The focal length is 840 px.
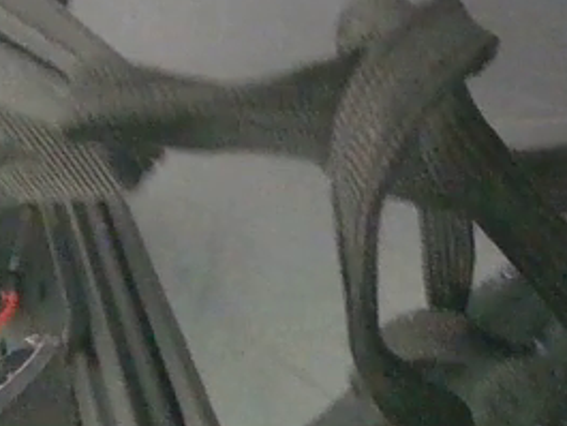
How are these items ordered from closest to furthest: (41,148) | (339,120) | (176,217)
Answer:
(339,120) < (41,148) < (176,217)

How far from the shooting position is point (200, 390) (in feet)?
1.073

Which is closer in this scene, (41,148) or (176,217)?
(41,148)

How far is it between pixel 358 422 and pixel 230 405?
13.3cm

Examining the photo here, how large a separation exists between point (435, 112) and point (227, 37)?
30.7cm

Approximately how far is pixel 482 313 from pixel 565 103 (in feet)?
0.304

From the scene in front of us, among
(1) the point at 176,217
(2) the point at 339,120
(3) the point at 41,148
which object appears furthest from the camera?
(1) the point at 176,217

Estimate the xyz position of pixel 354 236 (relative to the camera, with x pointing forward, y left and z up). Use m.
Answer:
(0.105, -0.009, -0.003)

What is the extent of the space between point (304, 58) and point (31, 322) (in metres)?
0.199

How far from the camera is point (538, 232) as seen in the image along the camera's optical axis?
11.0 cm

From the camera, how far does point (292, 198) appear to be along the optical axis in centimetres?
31.6

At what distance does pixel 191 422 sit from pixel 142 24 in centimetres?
24.5

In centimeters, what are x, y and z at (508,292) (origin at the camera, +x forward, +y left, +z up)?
(16.6, -4.4, -1.5)

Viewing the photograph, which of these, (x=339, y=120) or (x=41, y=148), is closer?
(x=339, y=120)

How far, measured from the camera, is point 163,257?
0.377 m

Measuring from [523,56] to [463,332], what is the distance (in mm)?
126

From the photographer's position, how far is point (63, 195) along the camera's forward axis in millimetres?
138

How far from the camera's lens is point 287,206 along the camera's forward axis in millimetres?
317

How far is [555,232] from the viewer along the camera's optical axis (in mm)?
111

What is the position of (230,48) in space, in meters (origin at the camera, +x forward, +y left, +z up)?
(0.389, 0.025, 0.077)

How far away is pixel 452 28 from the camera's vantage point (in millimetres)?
96

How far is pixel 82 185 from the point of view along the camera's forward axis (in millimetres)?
132
